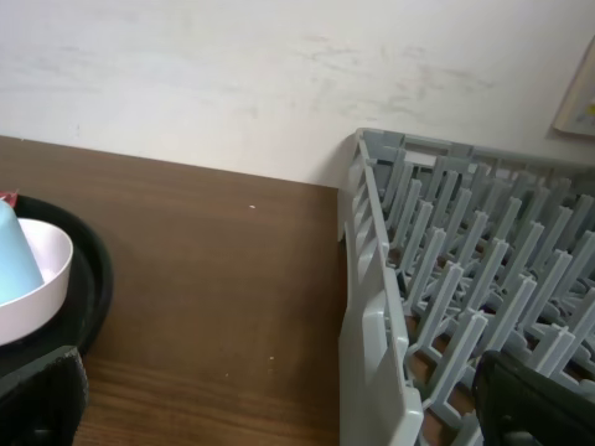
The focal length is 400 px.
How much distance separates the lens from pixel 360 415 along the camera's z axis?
235 mm

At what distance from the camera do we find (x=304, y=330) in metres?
0.351

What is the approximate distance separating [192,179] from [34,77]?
0.277m

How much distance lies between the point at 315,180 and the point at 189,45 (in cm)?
26.2

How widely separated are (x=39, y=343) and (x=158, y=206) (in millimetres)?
235

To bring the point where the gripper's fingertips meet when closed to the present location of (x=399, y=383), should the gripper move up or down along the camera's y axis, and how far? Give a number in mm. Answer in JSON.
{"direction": "down", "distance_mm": 40}

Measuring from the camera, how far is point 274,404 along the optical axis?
0.283 meters

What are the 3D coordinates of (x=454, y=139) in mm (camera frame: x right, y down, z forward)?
(221, -119, 582)

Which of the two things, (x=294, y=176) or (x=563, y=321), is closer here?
(x=563, y=321)

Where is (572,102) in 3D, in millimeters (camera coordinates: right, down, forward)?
(356, -157, 540)

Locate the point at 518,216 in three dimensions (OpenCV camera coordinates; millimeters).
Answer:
(293, -9, 550)

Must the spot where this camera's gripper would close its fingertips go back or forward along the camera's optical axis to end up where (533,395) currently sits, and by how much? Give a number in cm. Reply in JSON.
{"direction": "back", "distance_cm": 1.9}

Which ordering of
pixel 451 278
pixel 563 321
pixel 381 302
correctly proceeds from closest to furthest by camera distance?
pixel 381 302
pixel 451 278
pixel 563 321

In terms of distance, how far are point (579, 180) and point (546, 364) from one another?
412mm

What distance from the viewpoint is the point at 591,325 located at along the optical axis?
12.03 inches

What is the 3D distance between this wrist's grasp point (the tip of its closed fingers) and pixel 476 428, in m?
0.206

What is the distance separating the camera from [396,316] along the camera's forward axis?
0.731 feet

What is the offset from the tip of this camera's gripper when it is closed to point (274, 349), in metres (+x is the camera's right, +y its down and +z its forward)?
(-0.013, 0.068, 0.231)

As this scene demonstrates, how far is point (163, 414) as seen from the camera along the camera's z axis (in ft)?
0.855

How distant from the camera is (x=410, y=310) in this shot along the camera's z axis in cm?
37.9

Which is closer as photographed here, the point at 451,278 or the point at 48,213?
the point at 451,278

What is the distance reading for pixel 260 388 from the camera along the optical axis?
292mm

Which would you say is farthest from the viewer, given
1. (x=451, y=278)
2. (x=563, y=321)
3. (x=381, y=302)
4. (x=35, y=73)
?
(x=35, y=73)

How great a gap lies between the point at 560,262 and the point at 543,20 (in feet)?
1.102

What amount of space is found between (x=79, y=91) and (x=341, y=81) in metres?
0.379

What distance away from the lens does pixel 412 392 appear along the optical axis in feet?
0.611

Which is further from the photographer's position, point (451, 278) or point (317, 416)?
point (451, 278)
